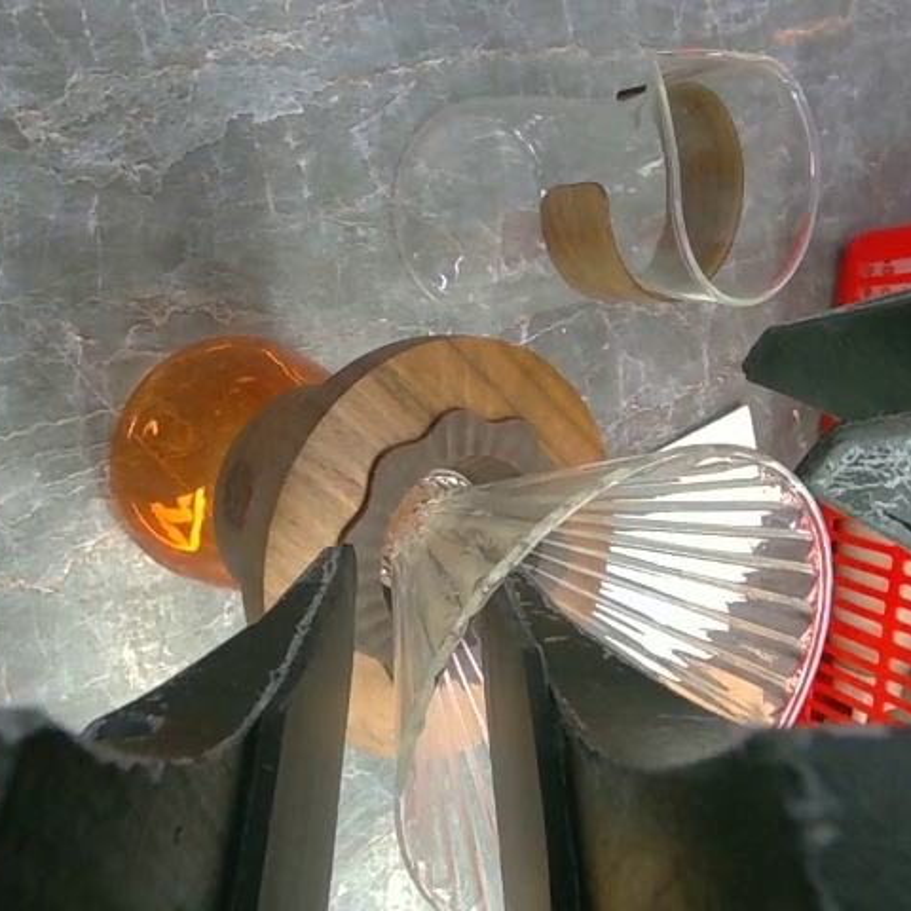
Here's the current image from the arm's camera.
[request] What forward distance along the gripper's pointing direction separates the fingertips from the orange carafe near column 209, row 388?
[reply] Approx. 12 centimeters
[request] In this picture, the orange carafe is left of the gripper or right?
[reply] Left
